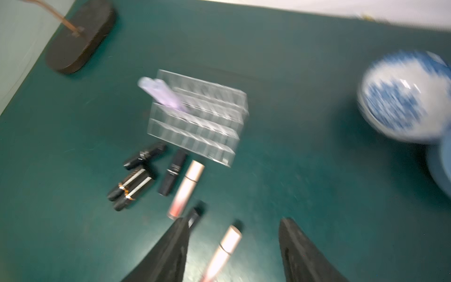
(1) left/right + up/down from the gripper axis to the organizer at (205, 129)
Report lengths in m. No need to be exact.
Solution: left by 0.05 m, down by 0.03 m
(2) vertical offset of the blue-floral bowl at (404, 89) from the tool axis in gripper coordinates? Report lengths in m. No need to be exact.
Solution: up by 0.04 m
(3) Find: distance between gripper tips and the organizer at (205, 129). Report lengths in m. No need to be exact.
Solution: 0.22 m
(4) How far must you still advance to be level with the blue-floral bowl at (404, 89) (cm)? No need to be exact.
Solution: 18 cm
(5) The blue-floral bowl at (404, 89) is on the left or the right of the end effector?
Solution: right
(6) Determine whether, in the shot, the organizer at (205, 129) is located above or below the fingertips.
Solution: above
